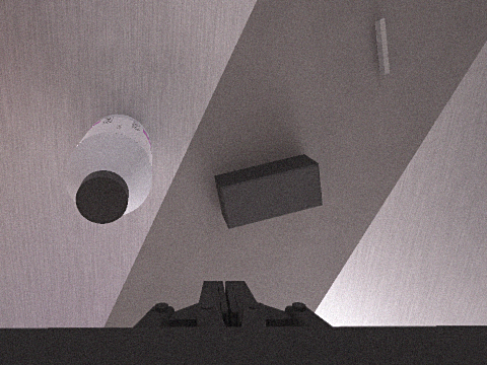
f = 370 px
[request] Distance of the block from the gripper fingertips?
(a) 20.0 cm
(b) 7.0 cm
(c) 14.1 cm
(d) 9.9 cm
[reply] (a)
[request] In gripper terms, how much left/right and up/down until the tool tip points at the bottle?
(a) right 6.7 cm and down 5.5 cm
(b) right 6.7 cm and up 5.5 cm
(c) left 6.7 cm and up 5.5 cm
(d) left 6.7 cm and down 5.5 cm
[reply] (c)
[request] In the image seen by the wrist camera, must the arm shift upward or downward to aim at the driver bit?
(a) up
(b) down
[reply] (a)
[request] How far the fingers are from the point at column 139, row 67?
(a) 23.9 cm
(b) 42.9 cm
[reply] (a)
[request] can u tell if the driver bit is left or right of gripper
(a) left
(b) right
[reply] (b)
